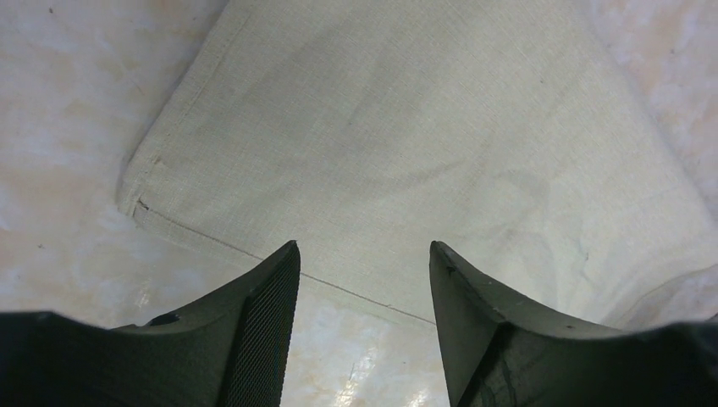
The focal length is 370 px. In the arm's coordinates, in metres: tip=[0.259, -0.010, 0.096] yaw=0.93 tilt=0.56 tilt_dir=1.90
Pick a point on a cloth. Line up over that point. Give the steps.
Cloth: at (375, 127)
Where the gripper would land: (318, 182)
Offset right in the picture ≈ 0.035 m
Offset up in the picture ≈ 0.031 m
Picture right, in the arm's axes = (cos(yaw), sin(yaw)) = (cos(0.93), sin(0.93)) = (0.598, 0.802)
Picture up, in the arm's axes = (-sin(yaw), cos(yaw)) = (-0.802, 0.598)
Move = offset right × picture right + offset up × picture up = 0.035 × (0.598, 0.802) + 0.031 × (-0.802, 0.598) = (-0.004, 0.047) m
New position = tip + move = (0.259, -0.010) + (-0.004, 0.047) = (0.255, 0.037) m
Distance to move = √((-0.004)² + 0.047²) = 0.047 m
Lined up to begin with (within 0.02 m)? 0.047 ≥ 0.02, so no
